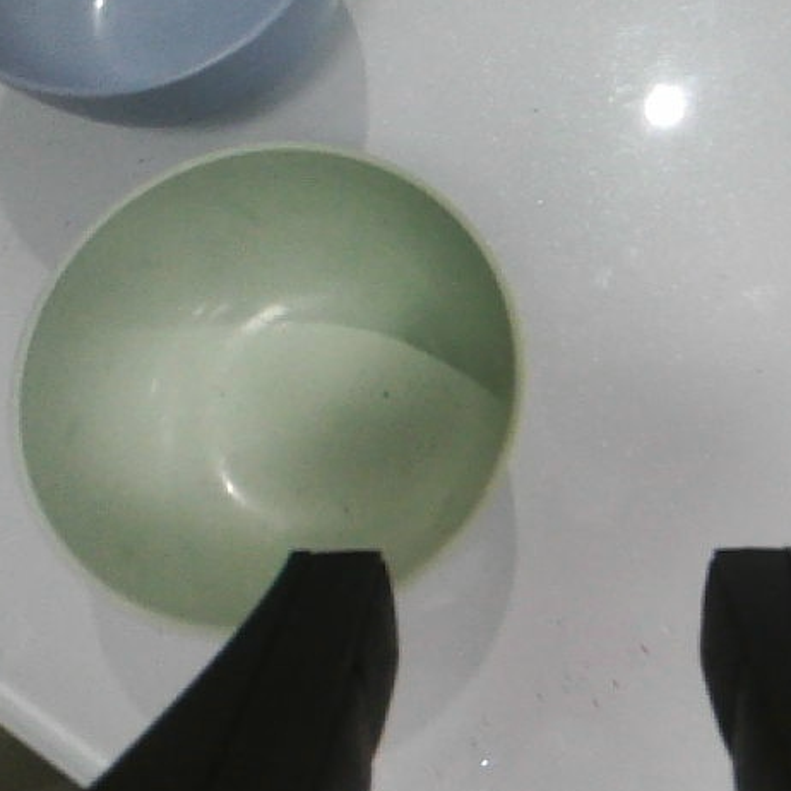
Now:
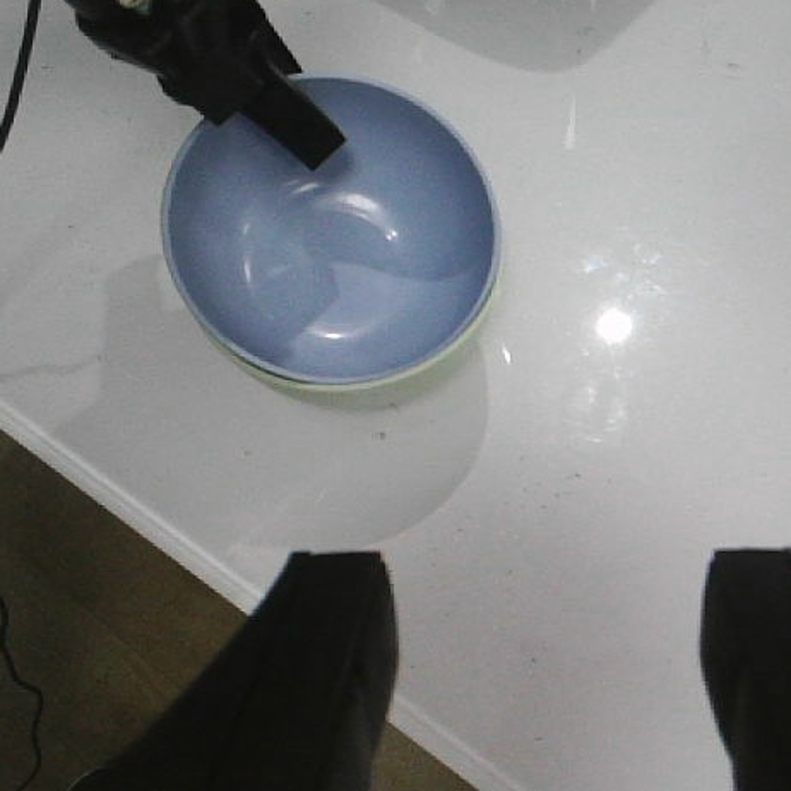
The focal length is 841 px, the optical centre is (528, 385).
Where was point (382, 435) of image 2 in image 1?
hidden
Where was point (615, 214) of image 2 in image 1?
[685, 191]
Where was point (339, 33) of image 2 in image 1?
out of view
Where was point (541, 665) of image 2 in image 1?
out of view
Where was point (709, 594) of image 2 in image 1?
on the gripper
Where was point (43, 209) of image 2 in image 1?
out of view
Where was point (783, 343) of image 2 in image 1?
out of view
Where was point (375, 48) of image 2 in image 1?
out of view
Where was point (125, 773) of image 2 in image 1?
on the gripper
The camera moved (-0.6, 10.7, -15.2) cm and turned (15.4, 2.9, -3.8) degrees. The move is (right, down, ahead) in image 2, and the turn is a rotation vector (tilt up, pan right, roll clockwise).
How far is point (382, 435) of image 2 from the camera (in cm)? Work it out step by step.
Same point in image 1: hidden, so can't triangulate
Estimated depth ≈ 38.7 cm
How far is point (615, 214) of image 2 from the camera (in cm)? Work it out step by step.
Same point in image 1: (685, 191)
Lens distortion: small
With the camera's turn undone = (685, 191) rotated by (-15.4, -2.9, 3.8) degrees = (643, 430)
Parallax in y = 430 - 214 = 216 px
Pixels from centre = 430 - 385 = 45 px
Depth = (focal length * move down - pixels from centre * move ahead) / parallax = (841 * 10.7 - 45 * (-15.2)) / 216 = (8998.7 - (-684)) / 216 = 9682.7 / 216 = 44.8 cm
